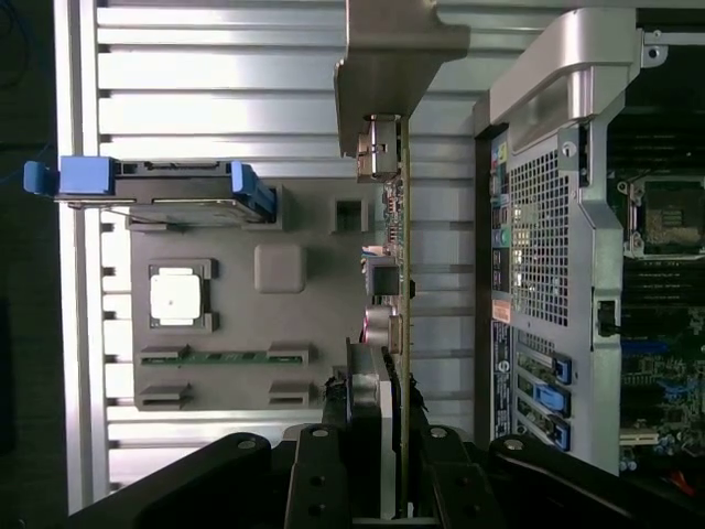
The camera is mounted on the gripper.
Guess how far the processor chip at <177, 298> is from the lens.
Answer:
369 millimeters
Guess how far the fixture at <321, 321> is from the lens.
Answer:
392 millimeters
Guess how far pixel <578, 412> is from the lens.
Answer:
249 millimeters
Guess how far pixel <153, 377> is from the lens.
Answer:
386 millimeters
Guess how far pixel <685, 489> is from the lens.
Answer:
360 millimeters
